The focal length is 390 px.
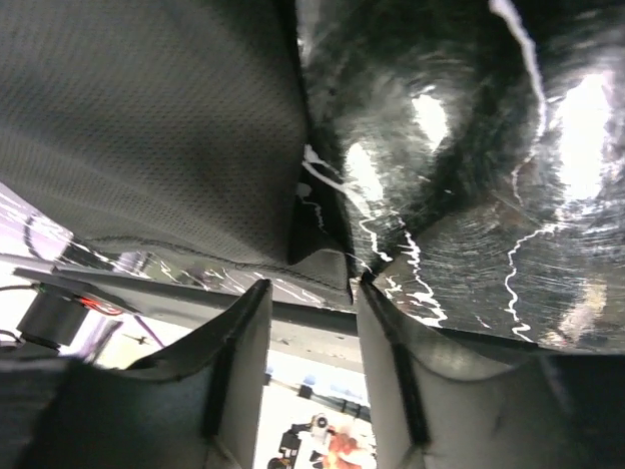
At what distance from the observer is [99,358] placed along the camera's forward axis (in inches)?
33.29

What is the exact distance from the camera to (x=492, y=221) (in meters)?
0.086

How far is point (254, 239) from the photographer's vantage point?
100mm

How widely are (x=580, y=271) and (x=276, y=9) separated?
89 mm

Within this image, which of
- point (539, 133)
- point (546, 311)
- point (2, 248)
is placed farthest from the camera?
point (2, 248)

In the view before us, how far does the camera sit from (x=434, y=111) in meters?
0.064

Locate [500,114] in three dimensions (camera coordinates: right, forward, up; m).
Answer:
(0.029, 0.060, 0.019)

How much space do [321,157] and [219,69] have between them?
27 millimetres

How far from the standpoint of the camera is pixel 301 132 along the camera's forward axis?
0.077m

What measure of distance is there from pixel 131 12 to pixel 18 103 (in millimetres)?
51

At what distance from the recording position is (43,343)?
447mm

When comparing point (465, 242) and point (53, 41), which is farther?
point (465, 242)

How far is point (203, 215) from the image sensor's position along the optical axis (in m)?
0.097

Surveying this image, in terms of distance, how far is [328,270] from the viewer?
133 mm

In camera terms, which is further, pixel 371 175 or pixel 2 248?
pixel 2 248

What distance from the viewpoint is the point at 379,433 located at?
98mm

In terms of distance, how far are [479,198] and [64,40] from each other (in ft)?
0.288

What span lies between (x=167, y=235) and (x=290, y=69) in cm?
10.1

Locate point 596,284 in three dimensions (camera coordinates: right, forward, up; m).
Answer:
(0.070, 0.095, -0.012)

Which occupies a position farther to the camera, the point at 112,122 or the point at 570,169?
the point at 112,122

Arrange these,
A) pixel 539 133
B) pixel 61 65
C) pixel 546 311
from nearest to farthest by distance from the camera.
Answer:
pixel 539 133, pixel 61 65, pixel 546 311

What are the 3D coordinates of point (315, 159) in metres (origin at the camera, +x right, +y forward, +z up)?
(0.001, 0.087, 0.017)
